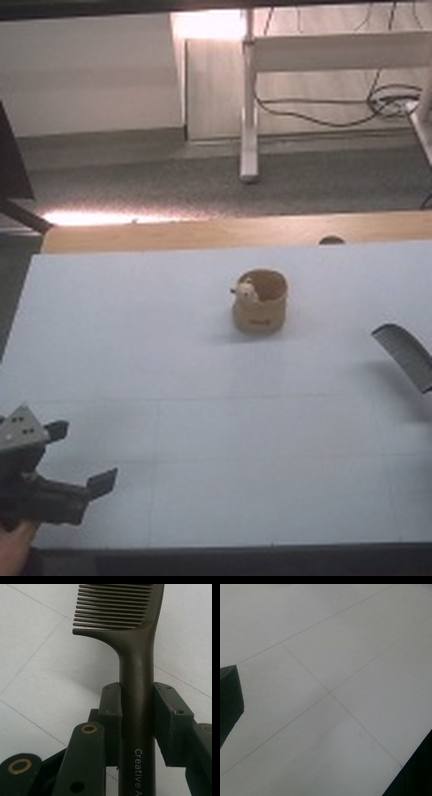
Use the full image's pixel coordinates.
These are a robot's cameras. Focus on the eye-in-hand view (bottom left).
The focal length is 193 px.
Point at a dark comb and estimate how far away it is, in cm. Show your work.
Location: (126, 624)
Edges: (76, 607), (148, 607)
Apparent size = 148 - 76 = 72 px
Real size ≈ 3.5 cm
Distance = focal length × real size / apparent size = 193 × 3.5 / 72 = 9.4 cm
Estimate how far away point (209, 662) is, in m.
0.168
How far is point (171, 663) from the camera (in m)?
0.167
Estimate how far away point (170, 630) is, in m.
0.177
